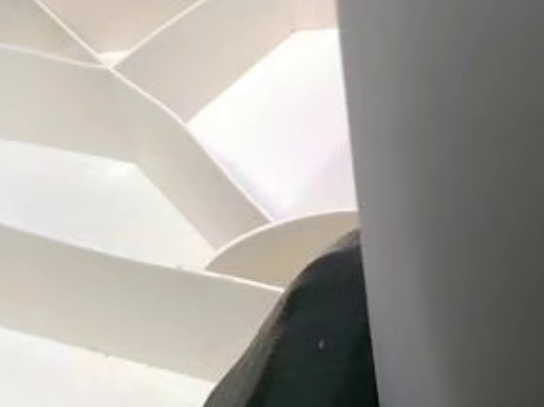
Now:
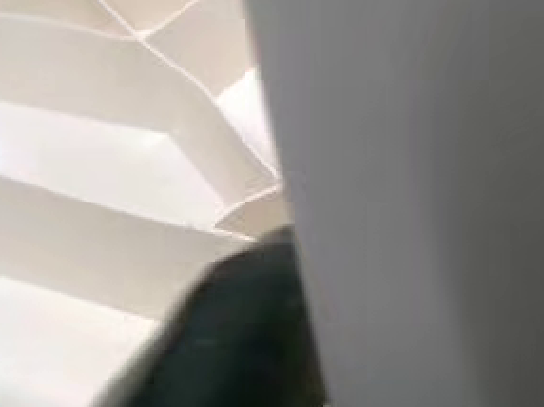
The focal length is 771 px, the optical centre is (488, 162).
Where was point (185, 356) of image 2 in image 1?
on the gripper
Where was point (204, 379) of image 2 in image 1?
on the gripper
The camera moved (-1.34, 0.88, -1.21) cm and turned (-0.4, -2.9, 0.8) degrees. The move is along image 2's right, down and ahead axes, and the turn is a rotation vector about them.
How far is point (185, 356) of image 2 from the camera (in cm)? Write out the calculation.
Match in image 1: it moves with the camera, so can't triangulate
Depth ≈ 6.2 cm
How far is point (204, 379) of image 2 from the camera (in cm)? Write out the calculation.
Match in image 1: it moves with the camera, so can't triangulate
Depth ≈ 6.0 cm
